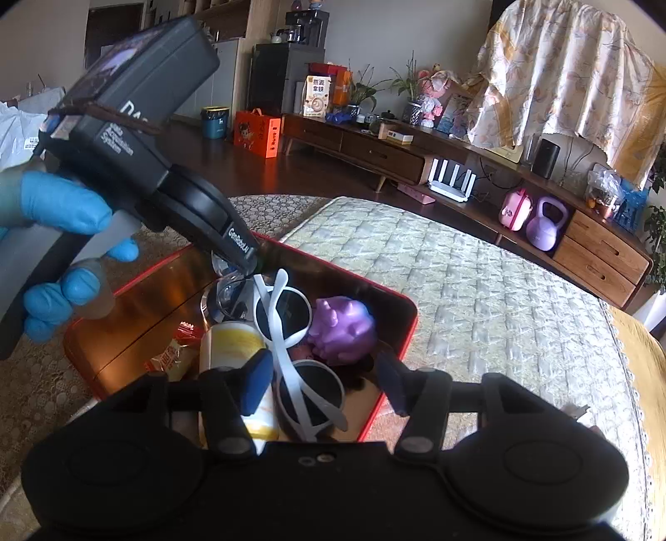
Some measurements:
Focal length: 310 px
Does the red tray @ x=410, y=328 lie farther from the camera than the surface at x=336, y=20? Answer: no
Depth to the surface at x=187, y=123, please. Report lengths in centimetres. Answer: 289.9cm
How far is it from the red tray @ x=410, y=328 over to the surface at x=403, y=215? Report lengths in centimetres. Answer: 29.2cm
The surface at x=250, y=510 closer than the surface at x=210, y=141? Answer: yes
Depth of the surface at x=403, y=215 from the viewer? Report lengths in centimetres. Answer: 45.6cm
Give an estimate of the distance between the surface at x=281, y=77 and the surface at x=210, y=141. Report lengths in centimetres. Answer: 88.2cm
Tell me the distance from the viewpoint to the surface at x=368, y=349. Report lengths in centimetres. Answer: 20.9cm
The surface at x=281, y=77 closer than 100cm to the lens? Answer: no
